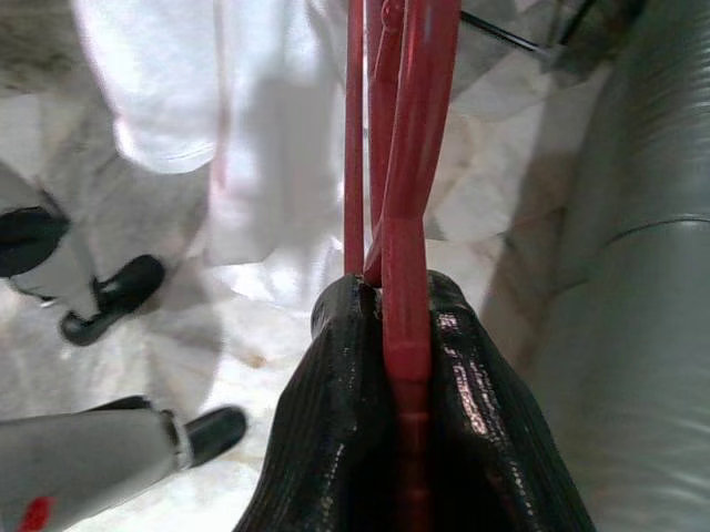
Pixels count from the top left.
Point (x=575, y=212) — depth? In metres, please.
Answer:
0.777 m
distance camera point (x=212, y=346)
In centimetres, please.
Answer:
75.4 cm
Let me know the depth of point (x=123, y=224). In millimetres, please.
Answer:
795 mm
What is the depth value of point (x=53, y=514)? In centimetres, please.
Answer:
26.9 cm
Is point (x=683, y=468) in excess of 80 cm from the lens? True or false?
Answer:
false
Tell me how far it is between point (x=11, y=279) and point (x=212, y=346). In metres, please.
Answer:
0.348 m
